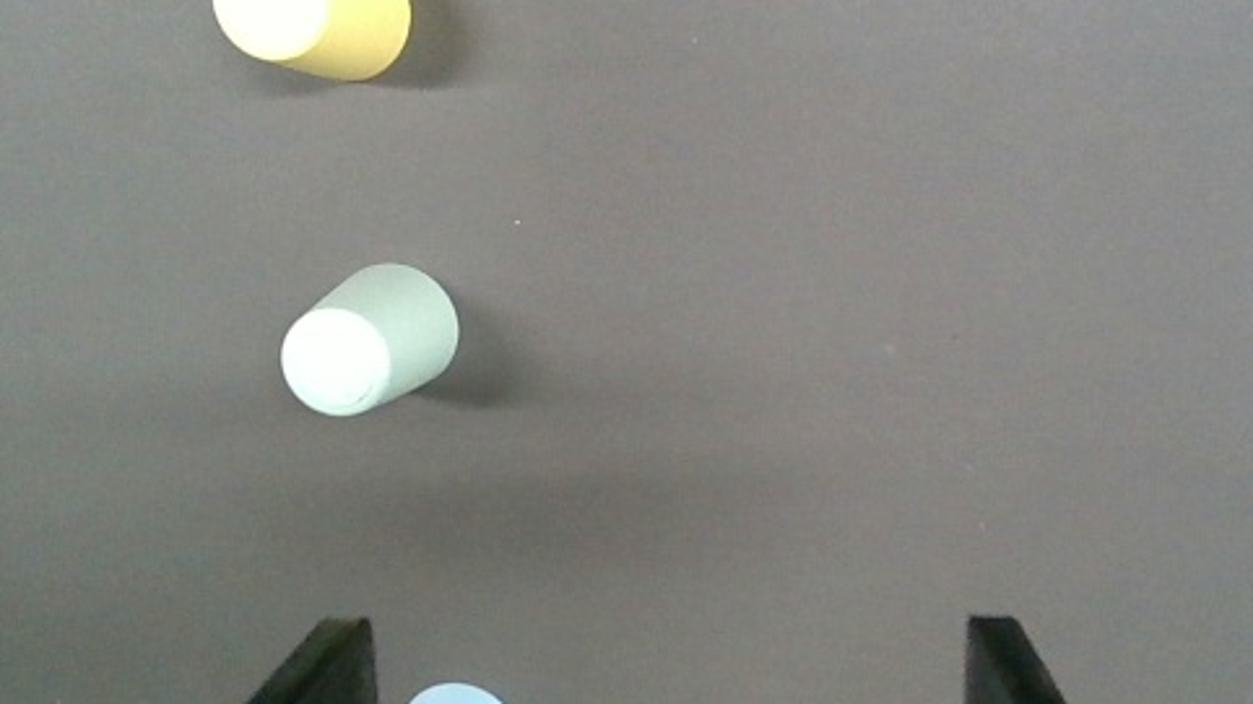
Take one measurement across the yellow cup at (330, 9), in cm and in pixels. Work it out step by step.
Physical size ~ 10.1 cm
Edge pixels: (214, 9), (409, 9)
Size in pixels = 409 - 214 = 195 px
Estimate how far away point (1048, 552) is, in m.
0.60
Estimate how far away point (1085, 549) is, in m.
0.60
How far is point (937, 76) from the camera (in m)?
0.54
